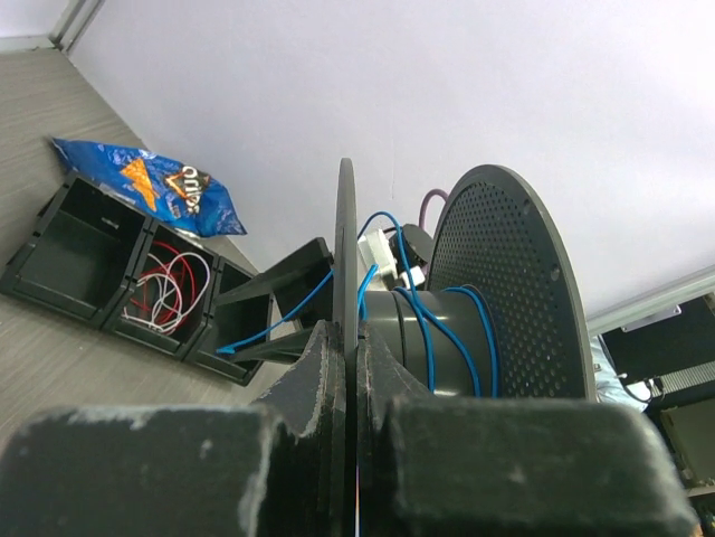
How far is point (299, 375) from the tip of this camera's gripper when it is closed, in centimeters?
5.8

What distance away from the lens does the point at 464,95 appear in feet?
2.350

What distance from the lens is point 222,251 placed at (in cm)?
87.1

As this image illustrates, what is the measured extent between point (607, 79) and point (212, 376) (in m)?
0.772

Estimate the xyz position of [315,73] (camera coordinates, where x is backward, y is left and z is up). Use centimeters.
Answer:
(-74.5, 7.3, 33.6)

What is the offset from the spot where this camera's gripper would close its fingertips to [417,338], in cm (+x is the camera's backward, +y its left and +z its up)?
(-2.9, -2.7, -0.9)

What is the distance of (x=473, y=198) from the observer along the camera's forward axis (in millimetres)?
196

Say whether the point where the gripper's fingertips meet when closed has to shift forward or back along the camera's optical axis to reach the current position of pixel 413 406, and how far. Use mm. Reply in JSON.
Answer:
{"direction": "back", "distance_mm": 114}

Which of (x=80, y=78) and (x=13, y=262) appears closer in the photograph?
(x=13, y=262)

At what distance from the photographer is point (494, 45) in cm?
67.2

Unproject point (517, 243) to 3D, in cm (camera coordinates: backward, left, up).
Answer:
(-15.5, -5.6, 1.0)

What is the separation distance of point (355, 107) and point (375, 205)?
0.181 m

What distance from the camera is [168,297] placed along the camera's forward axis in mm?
681

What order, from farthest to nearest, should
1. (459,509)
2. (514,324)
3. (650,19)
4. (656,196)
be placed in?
(656,196) > (650,19) > (514,324) > (459,509)

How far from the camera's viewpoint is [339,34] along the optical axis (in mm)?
708

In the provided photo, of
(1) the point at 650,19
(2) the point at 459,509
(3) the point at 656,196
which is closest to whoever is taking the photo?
(2) the point at 459,509

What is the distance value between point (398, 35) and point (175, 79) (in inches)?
16.26

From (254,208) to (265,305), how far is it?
0.231m

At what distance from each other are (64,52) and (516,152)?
83.3 cm

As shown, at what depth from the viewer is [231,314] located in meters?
0.795

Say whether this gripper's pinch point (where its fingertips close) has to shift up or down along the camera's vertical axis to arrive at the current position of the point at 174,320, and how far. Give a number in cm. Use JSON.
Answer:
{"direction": "down", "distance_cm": 5.6}

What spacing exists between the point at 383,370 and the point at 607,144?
76.8 cm

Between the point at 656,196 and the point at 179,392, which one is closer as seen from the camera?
the point at 179,392

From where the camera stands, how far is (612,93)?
2.204 feet

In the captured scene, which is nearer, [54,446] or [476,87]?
[54,446]

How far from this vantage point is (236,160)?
0.854 m

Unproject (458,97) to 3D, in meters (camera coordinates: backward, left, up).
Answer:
(-0.719, -0.165, 0.284)
